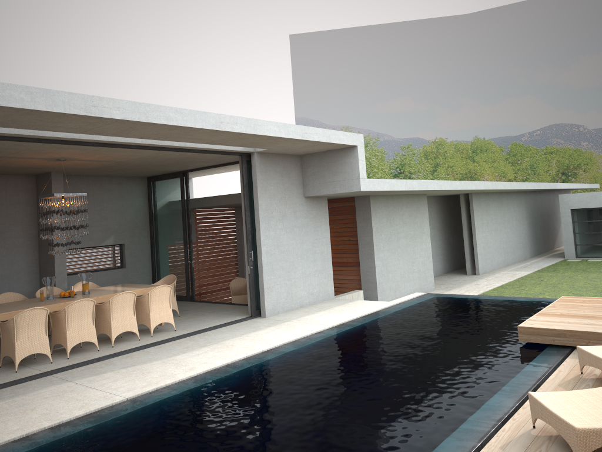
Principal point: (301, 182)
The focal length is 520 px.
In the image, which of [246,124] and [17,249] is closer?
[246,124]

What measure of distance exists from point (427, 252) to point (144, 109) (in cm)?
1118

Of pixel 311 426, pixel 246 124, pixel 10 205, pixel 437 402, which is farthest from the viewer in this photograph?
pixel 10 205

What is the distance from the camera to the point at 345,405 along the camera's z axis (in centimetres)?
525

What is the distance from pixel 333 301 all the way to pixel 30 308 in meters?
6.19

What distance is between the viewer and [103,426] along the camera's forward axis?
16.8 feet

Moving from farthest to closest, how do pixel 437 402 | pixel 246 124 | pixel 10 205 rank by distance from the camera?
1. pixel 10 205
2. pixel 246 124
3. pixel 437 402

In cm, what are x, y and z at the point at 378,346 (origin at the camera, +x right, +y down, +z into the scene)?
(110, 234, 741)

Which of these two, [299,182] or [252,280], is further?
[299,182]

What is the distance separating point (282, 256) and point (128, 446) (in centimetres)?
625

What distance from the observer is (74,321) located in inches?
315

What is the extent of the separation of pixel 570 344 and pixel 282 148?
5.82 metres

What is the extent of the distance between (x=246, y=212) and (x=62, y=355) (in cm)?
402

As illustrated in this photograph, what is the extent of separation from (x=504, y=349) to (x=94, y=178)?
33.0ft

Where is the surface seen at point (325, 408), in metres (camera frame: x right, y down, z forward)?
(0.25, 2.26, 5.21)

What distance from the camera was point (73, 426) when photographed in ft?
17.1

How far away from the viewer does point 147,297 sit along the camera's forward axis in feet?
29.8

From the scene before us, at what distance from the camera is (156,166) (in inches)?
458

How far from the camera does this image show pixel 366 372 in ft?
20.5

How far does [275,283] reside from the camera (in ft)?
34.3

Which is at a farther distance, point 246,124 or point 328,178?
point 328,178

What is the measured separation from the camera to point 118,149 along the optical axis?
8.78 meters

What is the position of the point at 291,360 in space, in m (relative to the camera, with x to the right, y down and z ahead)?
(-0.12, 2.40, 7.02)
